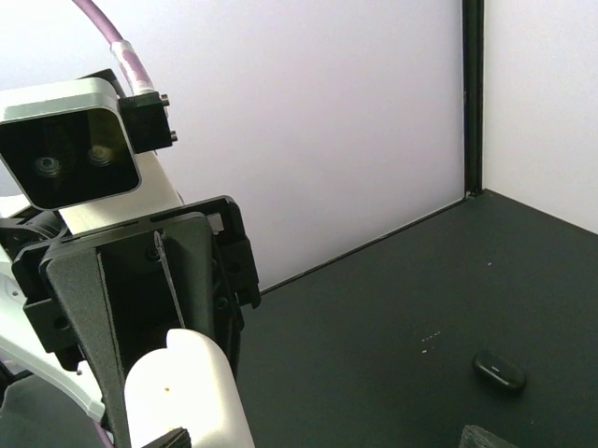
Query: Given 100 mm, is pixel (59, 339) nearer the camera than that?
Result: no
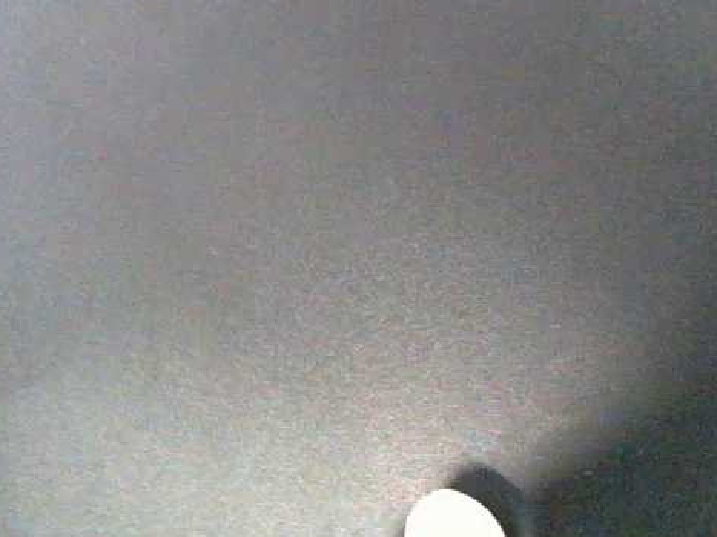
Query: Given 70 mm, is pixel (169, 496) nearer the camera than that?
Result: no
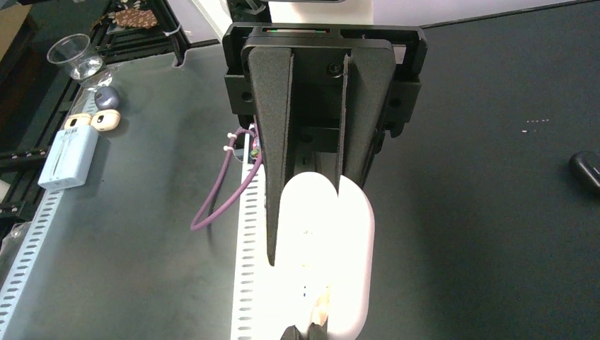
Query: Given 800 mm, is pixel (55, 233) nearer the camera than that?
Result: yes
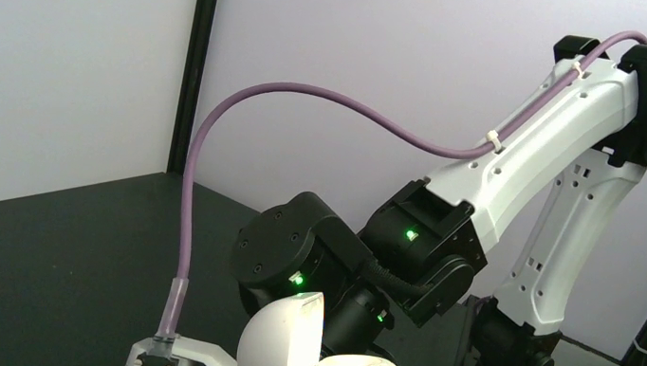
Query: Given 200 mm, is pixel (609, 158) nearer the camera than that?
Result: no
